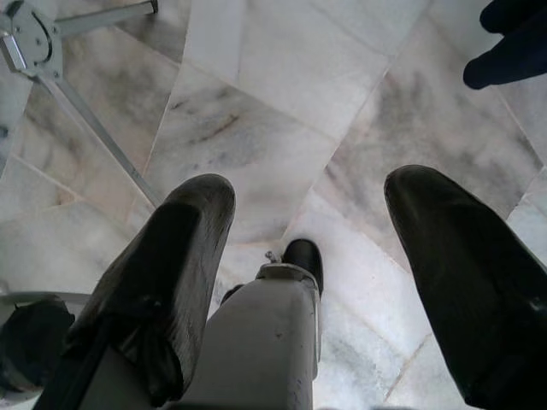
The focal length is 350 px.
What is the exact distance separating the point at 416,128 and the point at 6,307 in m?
0.64

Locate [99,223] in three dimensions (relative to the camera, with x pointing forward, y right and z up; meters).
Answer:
(0.708, -0.358, -0.046)

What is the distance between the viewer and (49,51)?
1.382 ft

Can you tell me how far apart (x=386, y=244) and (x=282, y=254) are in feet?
0.62

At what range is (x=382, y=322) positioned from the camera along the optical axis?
2.024 ft

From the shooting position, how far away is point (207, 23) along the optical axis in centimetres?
69.2

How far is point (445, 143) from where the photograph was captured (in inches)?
24.42

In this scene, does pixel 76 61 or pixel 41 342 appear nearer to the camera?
pixel 41 342

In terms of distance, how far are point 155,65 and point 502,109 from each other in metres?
0.66

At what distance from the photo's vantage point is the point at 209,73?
68.7 centimetres

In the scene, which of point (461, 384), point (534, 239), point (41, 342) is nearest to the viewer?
point (461, 384)

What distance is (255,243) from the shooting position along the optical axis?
25.91 inches

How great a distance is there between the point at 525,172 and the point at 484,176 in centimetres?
6.7

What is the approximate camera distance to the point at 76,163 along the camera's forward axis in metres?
0.72

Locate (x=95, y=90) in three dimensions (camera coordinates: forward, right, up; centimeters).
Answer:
(72.1, -37.5, 23.0)

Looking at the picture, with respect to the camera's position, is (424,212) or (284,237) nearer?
(424,212)

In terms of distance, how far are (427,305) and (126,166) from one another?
0.56 metres

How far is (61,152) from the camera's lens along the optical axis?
72.6 cm

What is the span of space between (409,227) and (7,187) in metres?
0.90

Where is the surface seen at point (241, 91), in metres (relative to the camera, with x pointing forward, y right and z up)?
(0.676, -0.065, 0.212)

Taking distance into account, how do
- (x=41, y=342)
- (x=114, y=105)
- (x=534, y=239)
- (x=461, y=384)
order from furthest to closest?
(x=114, y=105), (x=534, y=239), (x=41, y=342), (x=461, y=384)

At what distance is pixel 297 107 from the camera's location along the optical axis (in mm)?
658
